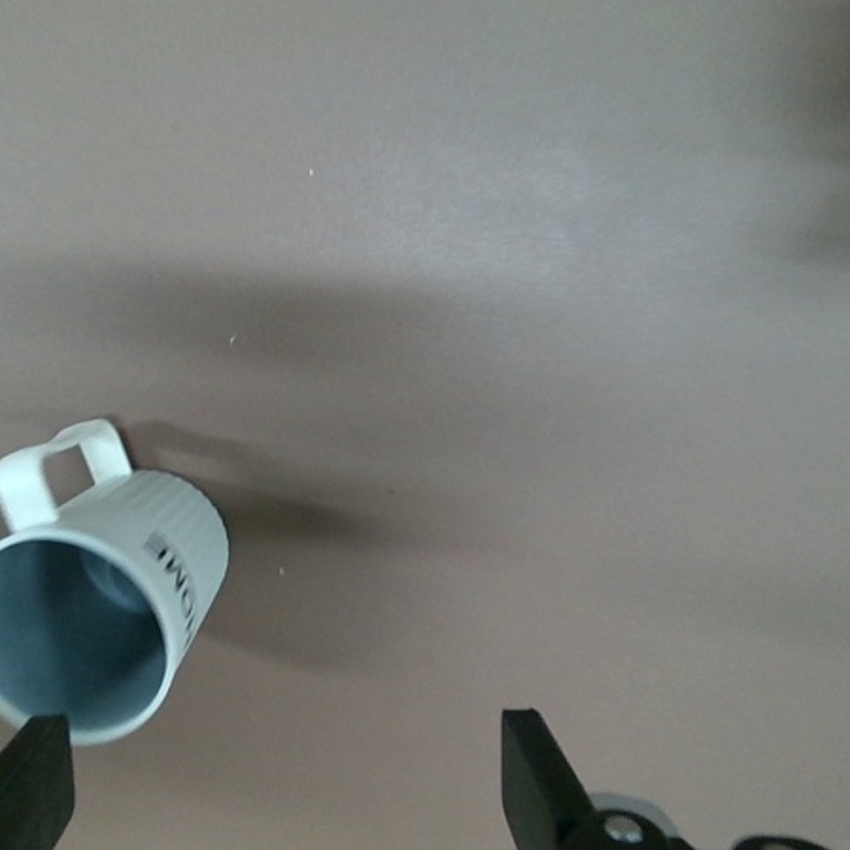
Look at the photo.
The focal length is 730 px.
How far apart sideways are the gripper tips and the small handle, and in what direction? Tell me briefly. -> 10.3 centimeters left, approximately.
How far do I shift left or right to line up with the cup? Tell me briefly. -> Just about 10.3 centimeters left.
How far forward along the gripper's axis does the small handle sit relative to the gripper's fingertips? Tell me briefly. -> Approximately 11.0 centimeters.
